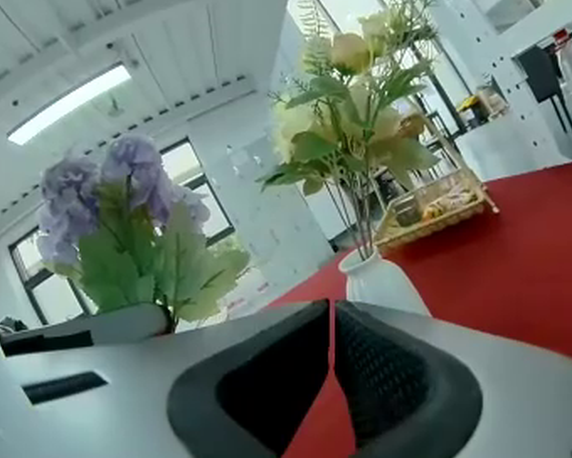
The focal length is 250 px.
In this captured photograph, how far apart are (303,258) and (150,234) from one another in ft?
9.991

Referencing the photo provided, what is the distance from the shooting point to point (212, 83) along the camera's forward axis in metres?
3.101

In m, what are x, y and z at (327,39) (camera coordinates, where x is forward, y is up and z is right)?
(0.165, 0.150, 0.028)

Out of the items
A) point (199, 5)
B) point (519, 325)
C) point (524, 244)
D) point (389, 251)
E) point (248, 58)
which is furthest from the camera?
point (248, 58)

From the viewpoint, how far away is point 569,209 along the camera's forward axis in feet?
0.681

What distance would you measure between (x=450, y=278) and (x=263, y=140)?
312.2 cm

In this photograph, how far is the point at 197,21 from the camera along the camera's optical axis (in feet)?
6.234

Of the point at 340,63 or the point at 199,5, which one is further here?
the point at 199,5

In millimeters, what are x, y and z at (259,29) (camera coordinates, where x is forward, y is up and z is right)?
(2247, 2110, -366)

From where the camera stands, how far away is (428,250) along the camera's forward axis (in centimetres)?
39.9

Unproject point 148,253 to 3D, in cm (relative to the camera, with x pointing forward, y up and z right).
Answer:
(18.2, -2.0, -9.9)

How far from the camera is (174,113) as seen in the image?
323.4 centimetres

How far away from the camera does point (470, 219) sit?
385mm

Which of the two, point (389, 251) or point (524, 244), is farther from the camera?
point (389, 251)

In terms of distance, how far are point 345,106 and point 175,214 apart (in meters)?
0.151

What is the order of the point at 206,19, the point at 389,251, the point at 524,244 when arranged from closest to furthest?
the point at 524,244 < the point at 389,251 < the point at 206,19

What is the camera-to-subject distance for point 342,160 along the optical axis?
0.195 m

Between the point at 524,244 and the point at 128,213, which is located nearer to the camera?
the point at 128,213

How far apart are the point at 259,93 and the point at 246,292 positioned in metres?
2.730

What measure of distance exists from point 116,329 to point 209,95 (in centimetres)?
381.1

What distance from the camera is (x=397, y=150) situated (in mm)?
183

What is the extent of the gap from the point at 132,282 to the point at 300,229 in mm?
3018

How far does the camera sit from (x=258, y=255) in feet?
10.293
